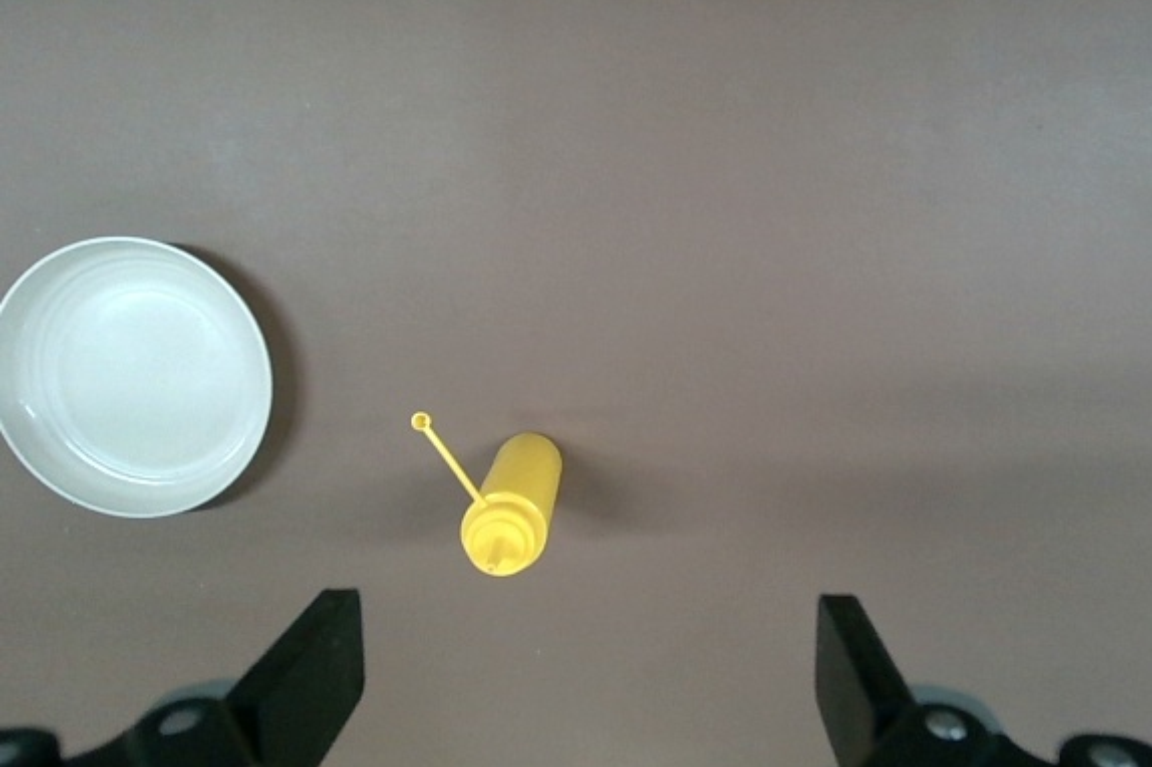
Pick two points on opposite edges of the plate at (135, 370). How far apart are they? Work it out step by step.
Physical size ≈ 19.9 cm
Opposite edges: (136, 239), (136, 517)
Size in the image = 517 − 239 = 278 px
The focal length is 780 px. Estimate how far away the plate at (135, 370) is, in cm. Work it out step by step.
Distance from the camera = focal length × physical size / size in the image = 780 × 19.9 / 278 = 55.8 cm
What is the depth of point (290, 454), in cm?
56.8
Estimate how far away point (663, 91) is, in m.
0.537
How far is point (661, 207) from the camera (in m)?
0.546
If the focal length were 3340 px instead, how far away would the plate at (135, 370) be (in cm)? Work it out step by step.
Distance from the camera = focal length × physical size / size in the image = 3340 × 19.9 / 278 = 239.1 cm
